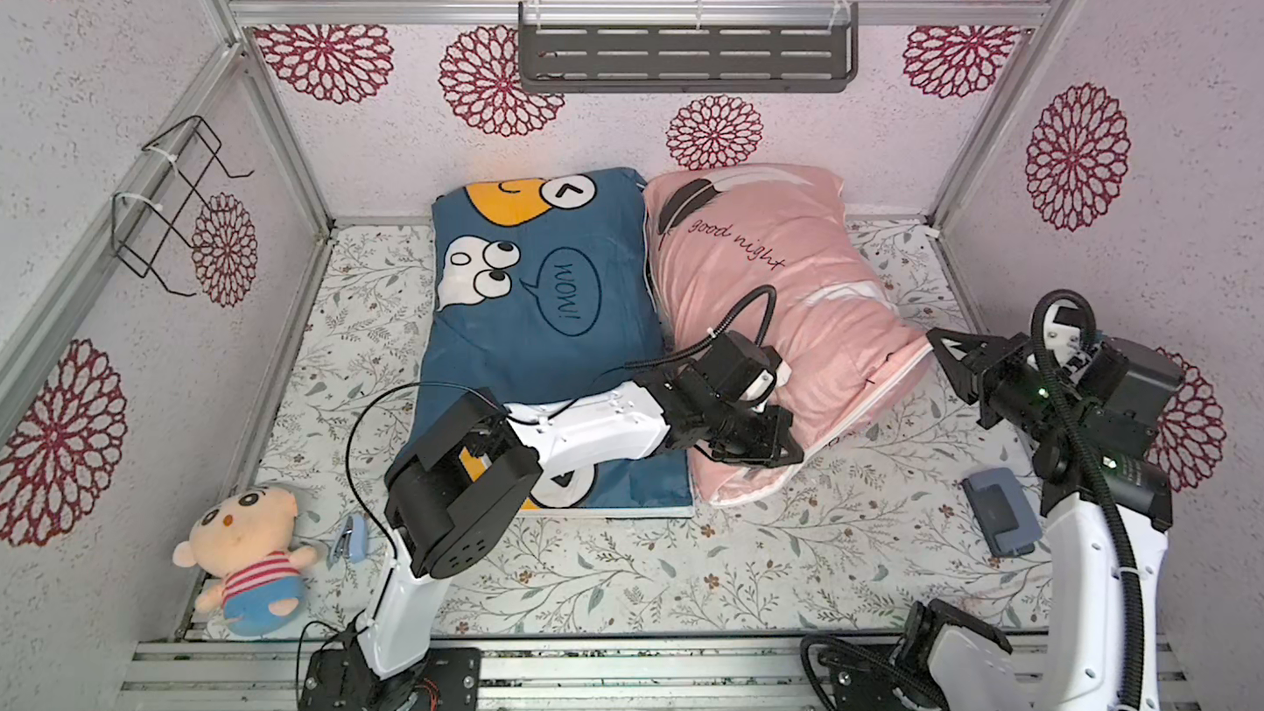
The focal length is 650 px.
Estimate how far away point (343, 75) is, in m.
1.04
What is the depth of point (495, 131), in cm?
114.2
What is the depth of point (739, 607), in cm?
81.3
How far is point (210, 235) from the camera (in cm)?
93.7
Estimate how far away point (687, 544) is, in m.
0.87
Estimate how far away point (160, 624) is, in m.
0.83
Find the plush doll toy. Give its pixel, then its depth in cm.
(244, 538), 78.0 cm
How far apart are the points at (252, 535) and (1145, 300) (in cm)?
114.2
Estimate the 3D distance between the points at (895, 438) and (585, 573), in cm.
49.2
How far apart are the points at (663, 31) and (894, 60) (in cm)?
37.9
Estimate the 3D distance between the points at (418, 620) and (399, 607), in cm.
4.9
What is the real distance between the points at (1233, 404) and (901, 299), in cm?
46.2
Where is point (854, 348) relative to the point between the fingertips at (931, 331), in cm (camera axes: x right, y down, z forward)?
-6.5, 2.5, 5.8
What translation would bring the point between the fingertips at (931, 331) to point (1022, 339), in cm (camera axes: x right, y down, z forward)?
3.7, 0.0, -10.3
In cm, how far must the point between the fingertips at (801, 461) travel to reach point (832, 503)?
12.5
